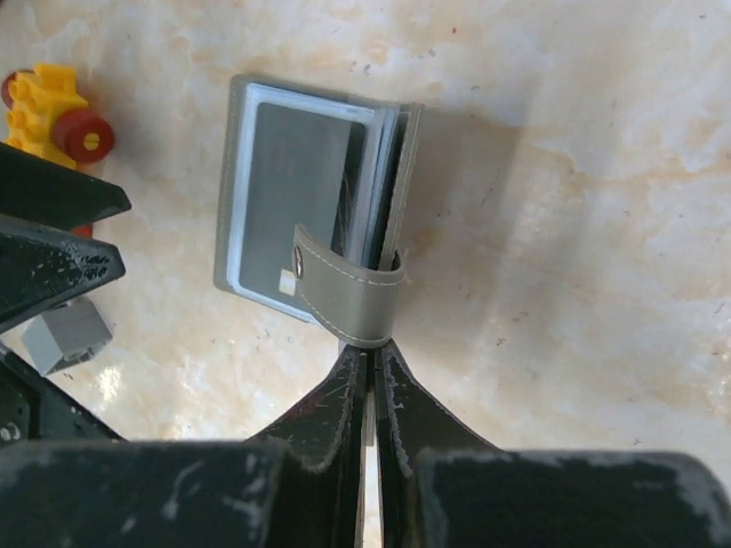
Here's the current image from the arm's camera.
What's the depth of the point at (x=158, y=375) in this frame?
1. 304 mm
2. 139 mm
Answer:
1
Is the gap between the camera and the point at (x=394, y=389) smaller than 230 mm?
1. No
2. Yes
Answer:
2
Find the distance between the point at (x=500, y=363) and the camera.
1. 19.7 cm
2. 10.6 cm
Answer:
1
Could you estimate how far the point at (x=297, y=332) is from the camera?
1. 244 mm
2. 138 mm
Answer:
1
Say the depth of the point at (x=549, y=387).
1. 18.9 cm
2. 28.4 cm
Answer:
1
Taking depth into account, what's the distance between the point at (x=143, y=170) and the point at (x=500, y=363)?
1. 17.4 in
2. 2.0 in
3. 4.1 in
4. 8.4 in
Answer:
4
